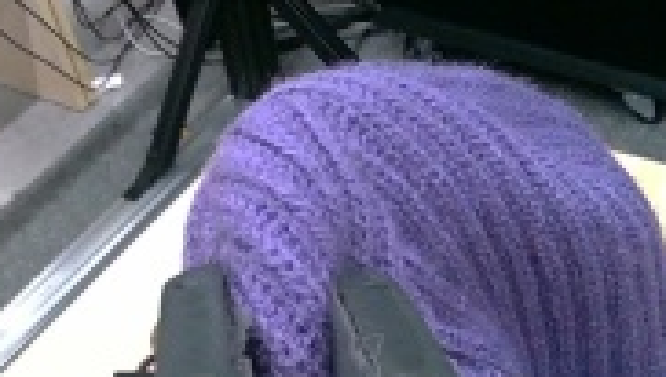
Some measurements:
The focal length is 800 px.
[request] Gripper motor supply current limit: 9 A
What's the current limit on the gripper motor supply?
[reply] The gripper motor supply current limit is 9 A.
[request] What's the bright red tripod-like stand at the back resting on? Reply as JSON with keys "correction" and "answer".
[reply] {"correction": "the stand is black, not red", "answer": "it looks to be standing on the grey floor"}
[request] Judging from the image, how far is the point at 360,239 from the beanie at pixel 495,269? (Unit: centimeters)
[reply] 3.4
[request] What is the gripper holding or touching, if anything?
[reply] It has a fold of soft fabric from the purple knit item between its fingers.
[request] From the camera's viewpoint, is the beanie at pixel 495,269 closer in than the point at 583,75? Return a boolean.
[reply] true
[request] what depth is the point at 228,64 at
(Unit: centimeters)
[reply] 152.1
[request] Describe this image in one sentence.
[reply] A close-up wrist camera view shows dark gripper fingers at a ribbed purple knit item over a pale tabletop, with black stand legs and cables in the background.
